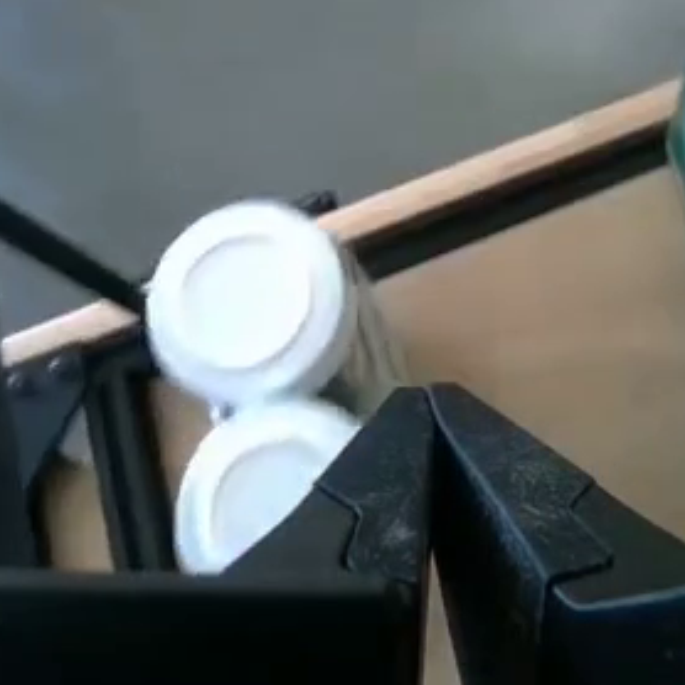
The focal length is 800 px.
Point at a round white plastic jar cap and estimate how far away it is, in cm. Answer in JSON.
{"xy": [264, 454], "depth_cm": 15.9}
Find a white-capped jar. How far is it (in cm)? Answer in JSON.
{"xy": [264, 316], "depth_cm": 16.8}
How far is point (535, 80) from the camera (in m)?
1.220
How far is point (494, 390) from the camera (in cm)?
25.7
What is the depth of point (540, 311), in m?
0.261
